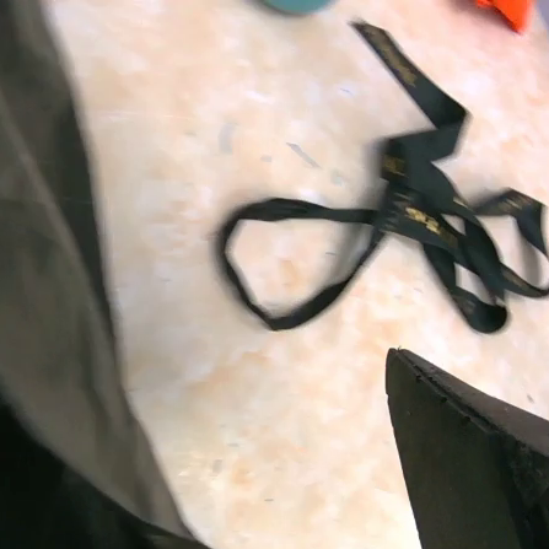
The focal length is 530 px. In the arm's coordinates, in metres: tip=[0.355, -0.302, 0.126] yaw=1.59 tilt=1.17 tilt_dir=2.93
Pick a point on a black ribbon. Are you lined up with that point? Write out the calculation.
Black ribbon: at (419, 197)
Spot straight below the gripper: (122, 387)
Gap right in the picture ~ 0.188 m
Gap up in the picture ~ 0.128 m
Picture right, in the arm's axes = (cos(yaw), sin(yaw)) = (cos(1.59), sin(1.59)) = (-0.019, 1.000)
Picture up, in the arm's axes = (-sin(yaw), cos(yaw)) = (-1.000, -0.019)
Move = gap right * picture right + gap up * picture up = 0.188 * (-0.019, 1.000) + 0.128 * (-1.000, -0.019) = (-0.132, 0.186) m
Target = tip + move = (0.355, -0.302) + (-0.132, 0.186) = (0.223, -0.116) m
Length of the move = sqrt((-0.132)**2 + 0.186**2) = 0.228 m
Lined up (within 0.02 m)? 0.228 >= 0.02, so no
